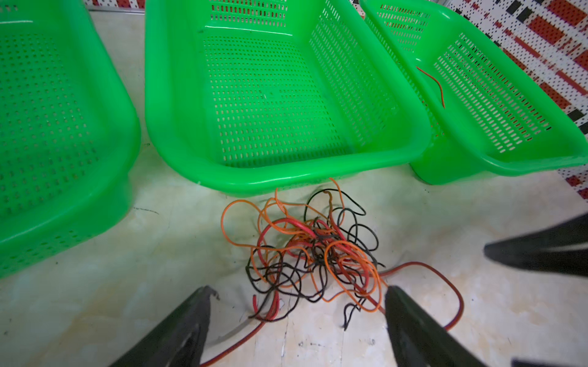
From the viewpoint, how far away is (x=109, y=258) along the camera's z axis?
181 mm

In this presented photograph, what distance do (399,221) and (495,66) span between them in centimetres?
36.0

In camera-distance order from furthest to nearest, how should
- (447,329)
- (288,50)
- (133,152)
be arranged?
1. (288,50)
2. (447,329)
3. (133,152)

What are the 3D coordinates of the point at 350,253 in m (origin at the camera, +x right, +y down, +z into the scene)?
(0.048, 0.061, 0.186)

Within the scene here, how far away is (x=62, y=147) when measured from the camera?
0.210 m

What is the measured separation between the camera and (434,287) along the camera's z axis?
241mm

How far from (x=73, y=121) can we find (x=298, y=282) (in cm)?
29.1

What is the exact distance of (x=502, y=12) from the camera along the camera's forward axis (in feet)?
1.632

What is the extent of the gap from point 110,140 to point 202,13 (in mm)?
312

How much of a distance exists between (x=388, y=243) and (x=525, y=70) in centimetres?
57.7

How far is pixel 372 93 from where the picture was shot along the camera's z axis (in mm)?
278

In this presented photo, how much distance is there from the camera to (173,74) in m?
0.183

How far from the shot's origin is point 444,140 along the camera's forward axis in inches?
9.74

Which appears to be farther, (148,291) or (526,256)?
(148,291)

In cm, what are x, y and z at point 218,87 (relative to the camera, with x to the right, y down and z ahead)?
(-11.4, -12.8, 30.0)

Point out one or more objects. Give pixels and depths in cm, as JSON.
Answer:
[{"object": "pale tabletop", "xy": [95, 285], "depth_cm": 17.0}]

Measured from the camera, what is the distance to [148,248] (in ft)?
0.627

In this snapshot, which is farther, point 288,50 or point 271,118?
point 288,50
